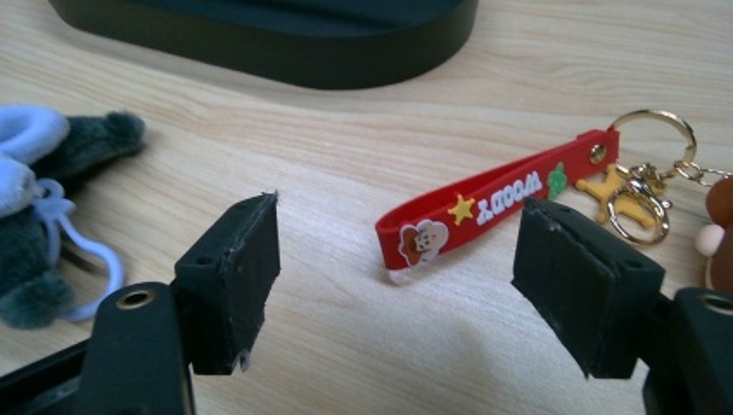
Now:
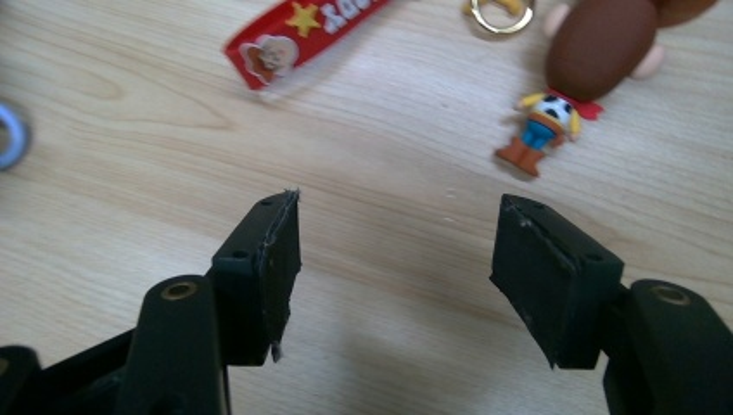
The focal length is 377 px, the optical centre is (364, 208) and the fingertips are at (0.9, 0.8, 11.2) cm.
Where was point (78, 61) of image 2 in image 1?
[200, 219]
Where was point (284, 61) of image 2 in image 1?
[433, 245]
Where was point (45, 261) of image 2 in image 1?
out of view
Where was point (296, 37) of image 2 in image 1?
[451, 224]
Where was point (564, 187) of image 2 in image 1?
out of view
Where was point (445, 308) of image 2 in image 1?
out of view
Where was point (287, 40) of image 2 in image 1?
[443, 226]
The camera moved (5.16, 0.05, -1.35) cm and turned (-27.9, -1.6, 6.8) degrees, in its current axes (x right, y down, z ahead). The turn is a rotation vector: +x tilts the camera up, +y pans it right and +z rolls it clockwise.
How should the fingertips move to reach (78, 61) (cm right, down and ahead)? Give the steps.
Match in image 1: (200, 219)
Lens distortion: small
Without the rotation = (200, 219) rotated by (27.9, 1.6, -6.8) degrees = (188, 46)
Disparity in x = 188 - 78 = 110 px
Pixels from centre = 188 - 364 = -176 px
Depth = (focal length * move right - pixels from centre * move ahead) / disparity = (377 * 5.16 - (-176) * (-1.35)) / 110 = (1945.32 - 237.6) / 110 = 1707.72 / 110 = 15.5 cm
Right of the camera ≈ -11.9 cm
Down from the camera ≈ -6.1 cm
Offset = (right, down, depth) - fingertips = (-11.9, -6.1, 15.5) - (0.9, 0.8, 11.2) = (-12.8, -6.9, 4.3) cm
Between the fingers? no
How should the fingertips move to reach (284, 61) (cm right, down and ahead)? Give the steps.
Match in image 1: (433, 245)
Lens distortion: small
Without the rotation = (433, 245) rotated by (27.9, 1.6, -6.8) degrees = (443, 43)
Disparity in x = 443 - 284 = 159 px
Pixels from centre = 443 - 364 = 79 px
Depth = (focal length * move right - pixels from centre * move ahead) / disparity = (377 * 5.16 - 79 * (-1.35)) / 159 = (1945.32 - (-106.65)) / 159 = 2051.97 / 159 = 12.9 cm
Right of the camera = (x - centre x) * depth / focal length = (284 - 364) * 12.9 / 377 = -2.7 cm
Down from the camera = (y - centre y) * depth / focal length = (61 - 208) * 12.9 / 377 = -5.0 cm
Offset = (right, down, depth) - fingertips = (-2.7, -5.0, 12.9) - (0.9, 0.8, 11.2) = (-3.6, -5.8, 1.7) cm
Between the fingers? no
